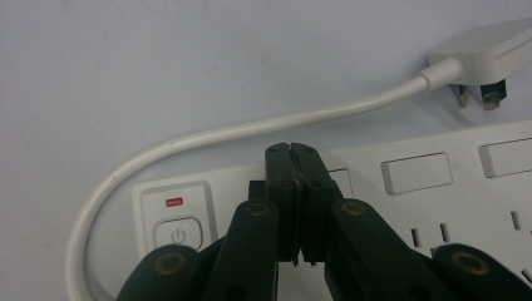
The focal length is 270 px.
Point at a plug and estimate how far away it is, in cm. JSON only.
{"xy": [489, 49], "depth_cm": 11.0}
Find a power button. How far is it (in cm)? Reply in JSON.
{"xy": [178, 231], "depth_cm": 10.9}
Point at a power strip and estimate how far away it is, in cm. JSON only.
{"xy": [444, 183], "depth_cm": 11.4}
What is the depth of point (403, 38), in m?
0.148
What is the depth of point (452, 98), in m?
0.144
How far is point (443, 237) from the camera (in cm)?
11.3
